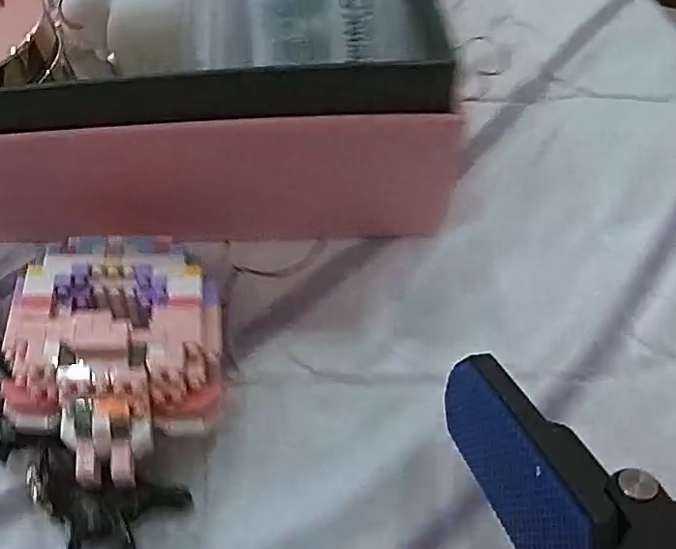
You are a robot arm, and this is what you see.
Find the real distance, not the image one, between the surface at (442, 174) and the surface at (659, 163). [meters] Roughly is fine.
0.09 meters

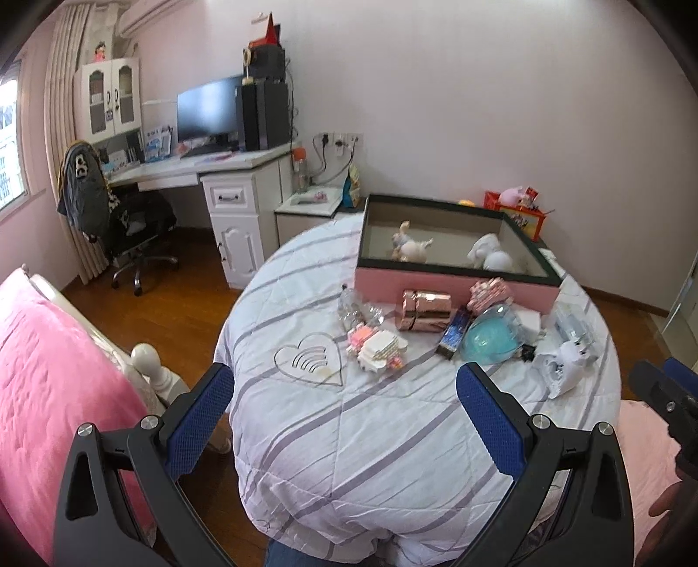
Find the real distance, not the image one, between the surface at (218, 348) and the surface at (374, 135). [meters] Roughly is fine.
1.38 meters

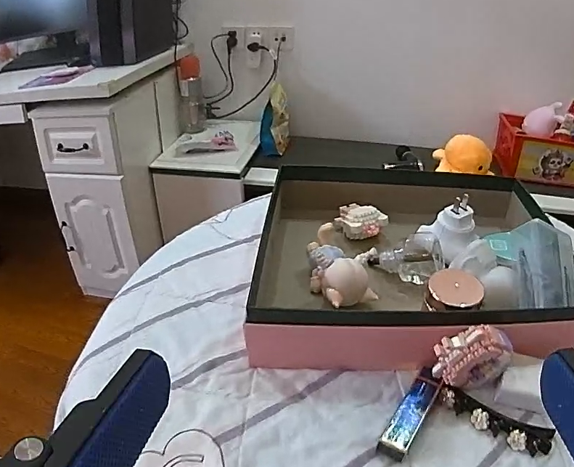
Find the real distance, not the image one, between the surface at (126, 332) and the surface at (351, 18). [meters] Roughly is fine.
1.30 meters

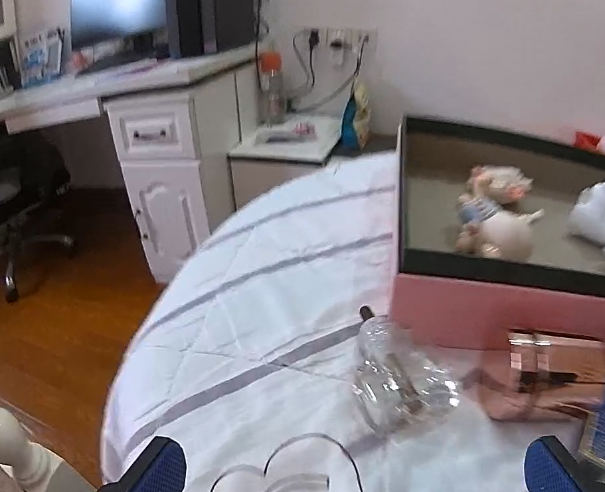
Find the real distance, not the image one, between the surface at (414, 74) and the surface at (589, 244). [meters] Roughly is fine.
1.17 meters

